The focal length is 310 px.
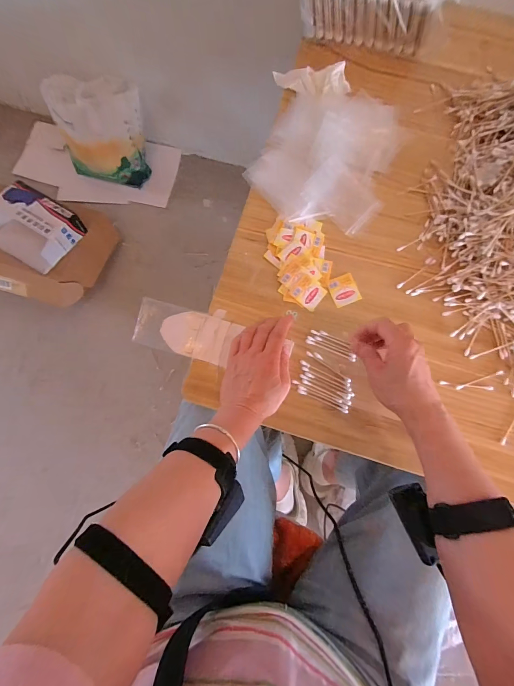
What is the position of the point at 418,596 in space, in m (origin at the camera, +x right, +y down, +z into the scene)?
(0.198, 0.312, 0.384)

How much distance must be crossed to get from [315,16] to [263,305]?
1.639ft

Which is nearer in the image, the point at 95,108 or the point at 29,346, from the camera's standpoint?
the point at 95,108

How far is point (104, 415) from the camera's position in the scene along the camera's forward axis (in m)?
1.258

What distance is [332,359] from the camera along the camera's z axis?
45.2 cm

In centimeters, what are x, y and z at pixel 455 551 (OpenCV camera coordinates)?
(17.8, 18.6, 27.9)

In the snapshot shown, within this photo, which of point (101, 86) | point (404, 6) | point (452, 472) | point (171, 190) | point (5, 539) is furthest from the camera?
point (5, 539)

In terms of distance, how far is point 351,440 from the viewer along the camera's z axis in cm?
44.3

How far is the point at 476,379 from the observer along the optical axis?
0.456 meters

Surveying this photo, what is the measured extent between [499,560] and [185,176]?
1435 mm

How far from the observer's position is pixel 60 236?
3.690ft

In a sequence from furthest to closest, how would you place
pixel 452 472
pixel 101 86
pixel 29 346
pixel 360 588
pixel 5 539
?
pixel 29 346 → pixel 5 539 → pixel 101 86 → pixel 360 588 → pixel 452 472

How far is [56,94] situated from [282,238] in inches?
42.43

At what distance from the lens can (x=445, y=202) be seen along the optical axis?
1.640 ft

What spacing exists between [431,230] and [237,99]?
101.4 cm

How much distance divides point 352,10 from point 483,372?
0.612 metres

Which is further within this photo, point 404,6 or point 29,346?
point 29,346

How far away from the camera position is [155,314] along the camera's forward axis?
1.596 ft

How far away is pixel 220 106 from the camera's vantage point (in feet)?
3.763

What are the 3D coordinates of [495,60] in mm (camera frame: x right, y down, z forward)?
(443, -524, 580)

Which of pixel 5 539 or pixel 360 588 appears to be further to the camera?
pixel 5 539

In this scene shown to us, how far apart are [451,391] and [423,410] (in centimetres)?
16.2

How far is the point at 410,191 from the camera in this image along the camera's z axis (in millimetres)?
513
